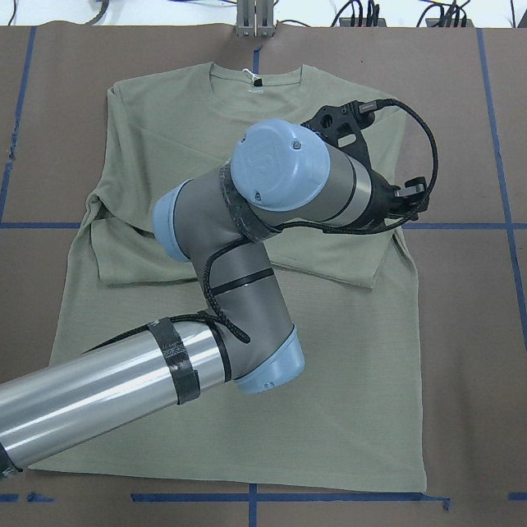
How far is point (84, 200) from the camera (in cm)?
90.7
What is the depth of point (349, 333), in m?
0.835
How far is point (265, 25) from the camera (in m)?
1.008
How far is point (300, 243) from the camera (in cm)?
88.0
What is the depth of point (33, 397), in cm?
48.0
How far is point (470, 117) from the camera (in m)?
0.979
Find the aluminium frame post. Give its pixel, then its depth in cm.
(254, 18), 99.1 cm
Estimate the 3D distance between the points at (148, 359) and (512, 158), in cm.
72.2
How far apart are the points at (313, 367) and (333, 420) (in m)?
0.081
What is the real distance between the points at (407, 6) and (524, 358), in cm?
79.7
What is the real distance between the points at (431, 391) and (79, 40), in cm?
84.8
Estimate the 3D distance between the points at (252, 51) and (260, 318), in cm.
65.6
